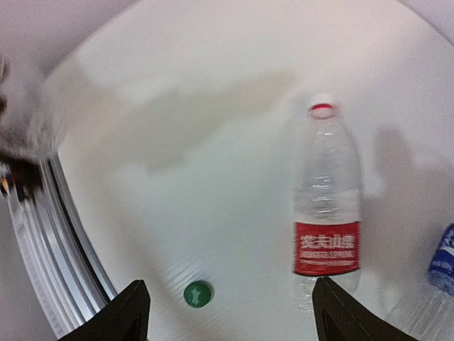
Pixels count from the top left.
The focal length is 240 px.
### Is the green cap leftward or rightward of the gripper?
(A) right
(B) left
B

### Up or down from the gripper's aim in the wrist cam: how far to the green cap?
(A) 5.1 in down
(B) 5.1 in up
A

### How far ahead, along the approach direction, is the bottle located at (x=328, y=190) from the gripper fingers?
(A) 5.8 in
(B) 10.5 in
A

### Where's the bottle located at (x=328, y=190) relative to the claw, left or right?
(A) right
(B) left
A

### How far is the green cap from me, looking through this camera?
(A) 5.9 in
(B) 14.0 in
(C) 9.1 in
C

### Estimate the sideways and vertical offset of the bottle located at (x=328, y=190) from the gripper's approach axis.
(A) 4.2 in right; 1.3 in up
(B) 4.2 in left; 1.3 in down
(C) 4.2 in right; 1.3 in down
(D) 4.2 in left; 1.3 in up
C

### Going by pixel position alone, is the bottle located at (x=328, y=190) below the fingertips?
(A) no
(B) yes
A

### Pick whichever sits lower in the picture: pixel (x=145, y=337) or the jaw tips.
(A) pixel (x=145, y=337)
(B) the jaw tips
A

